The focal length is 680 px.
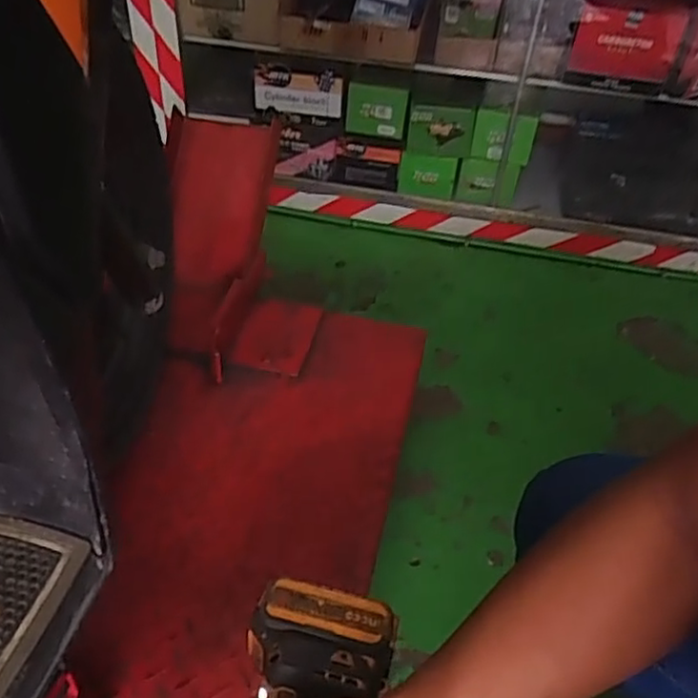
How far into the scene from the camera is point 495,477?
3.218ft

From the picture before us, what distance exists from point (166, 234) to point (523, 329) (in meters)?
0.65

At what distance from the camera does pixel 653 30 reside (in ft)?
3.58

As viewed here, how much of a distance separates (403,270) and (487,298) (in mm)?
166

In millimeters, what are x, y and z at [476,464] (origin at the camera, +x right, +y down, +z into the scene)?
(185, 171, 1002)

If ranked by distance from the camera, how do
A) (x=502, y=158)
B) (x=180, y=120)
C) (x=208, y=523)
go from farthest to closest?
(x=502, y=158)
(x=180, y=120)
(x=208, y=523)

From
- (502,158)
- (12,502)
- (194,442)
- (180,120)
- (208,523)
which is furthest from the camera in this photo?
(502,158)

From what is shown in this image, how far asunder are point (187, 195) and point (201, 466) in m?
0.54

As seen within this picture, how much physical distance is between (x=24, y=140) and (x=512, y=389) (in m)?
0.97

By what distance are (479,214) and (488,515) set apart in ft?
2.13

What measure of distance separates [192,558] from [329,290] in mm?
689

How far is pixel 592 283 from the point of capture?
1.30m

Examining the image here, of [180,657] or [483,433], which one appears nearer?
[180,657]

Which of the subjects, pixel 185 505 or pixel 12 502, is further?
pixel 185 505

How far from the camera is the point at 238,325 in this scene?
92.4 centimetres

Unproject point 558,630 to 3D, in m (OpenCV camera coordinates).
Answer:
(0.124, 0.168, 0.401)

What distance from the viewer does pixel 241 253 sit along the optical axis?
127.1 centimetres

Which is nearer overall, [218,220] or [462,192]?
[218,220]

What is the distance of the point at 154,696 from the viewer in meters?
0.60

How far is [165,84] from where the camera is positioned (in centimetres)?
133.8

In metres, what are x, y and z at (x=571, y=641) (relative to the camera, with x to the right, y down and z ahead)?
(0.132, 0.174, 0.399)

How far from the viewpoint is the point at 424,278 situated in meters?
1.30

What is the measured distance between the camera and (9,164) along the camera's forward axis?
10.28 inches
